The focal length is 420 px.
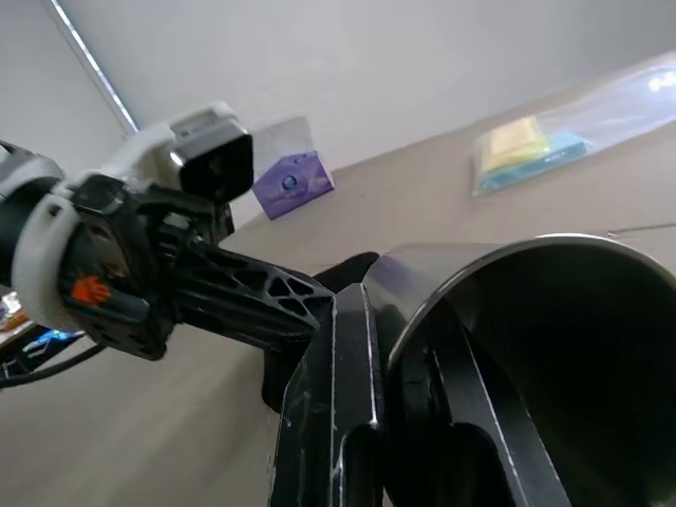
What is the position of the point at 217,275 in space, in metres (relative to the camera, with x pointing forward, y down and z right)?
(0.146, 0.007, -0.041)

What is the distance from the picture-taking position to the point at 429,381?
6.4cm

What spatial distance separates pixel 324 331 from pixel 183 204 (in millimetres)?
102

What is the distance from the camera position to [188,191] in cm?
17.8

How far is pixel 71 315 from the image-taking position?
14.8 cm

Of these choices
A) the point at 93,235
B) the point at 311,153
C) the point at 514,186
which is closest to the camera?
the point at 93,235

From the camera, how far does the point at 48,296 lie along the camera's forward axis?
142mm

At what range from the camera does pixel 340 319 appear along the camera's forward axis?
0.243 ft

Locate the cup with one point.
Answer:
(549, 348)

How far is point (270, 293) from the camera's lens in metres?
0.145

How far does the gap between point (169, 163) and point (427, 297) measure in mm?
138

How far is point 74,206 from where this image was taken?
127 millimetres

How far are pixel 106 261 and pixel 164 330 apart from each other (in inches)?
1.25

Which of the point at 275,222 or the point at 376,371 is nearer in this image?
the point at 376,371

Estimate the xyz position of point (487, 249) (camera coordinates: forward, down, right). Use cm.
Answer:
(6.6, -0.1, 2.4)

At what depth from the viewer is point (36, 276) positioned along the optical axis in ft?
0.452
